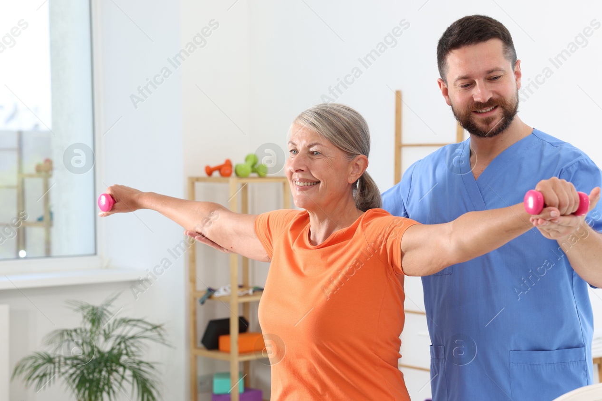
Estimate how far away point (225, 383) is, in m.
3.941
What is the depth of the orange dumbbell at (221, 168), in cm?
385.7
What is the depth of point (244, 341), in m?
3.910
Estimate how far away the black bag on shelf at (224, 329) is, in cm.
394.5
